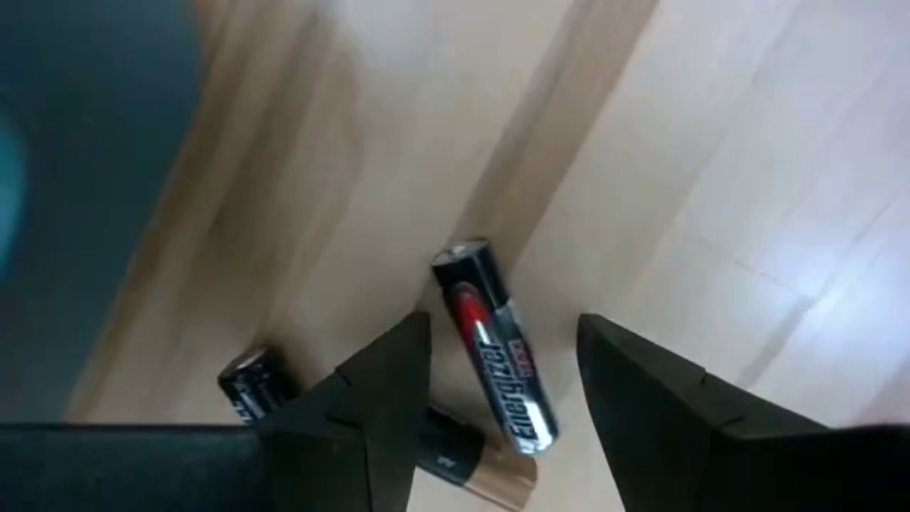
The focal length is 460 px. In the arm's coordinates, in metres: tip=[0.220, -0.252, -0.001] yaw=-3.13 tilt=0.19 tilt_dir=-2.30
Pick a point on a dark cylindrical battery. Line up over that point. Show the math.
Dark cylindrical battery: pixel (478, 303)
Where the gripper would land: (502, 341)
Gap right in the picture: about -0.007 m
Gap up in the picture: about 0.011 m
Picture right, in the arm's axes = (cos(yaw), sin(yaw)) = (cos(-3.13), sin(-3.13)) = (-1.000, -0.012)
Picture up, in the arm's axes = (-sin(yaw), cos(yaw)) = (0.012, -1.000)
Move = gap right * picture right + gap up * picture up = -0.007 * (-1.000, -0.012) + 0.011 * (0.012, -1.000) = (0.007, -0.011) m
Goal = tip + move = (0.220, -0.252) + (0.007, -0.011) = (0.227, -0.263) m
Distance to move = sqrt(0.007^2 + (-0.011)^2) = 0.013 m
Lined up to begin with (within 0.02 m)? 0.013 < 0.02, so yes
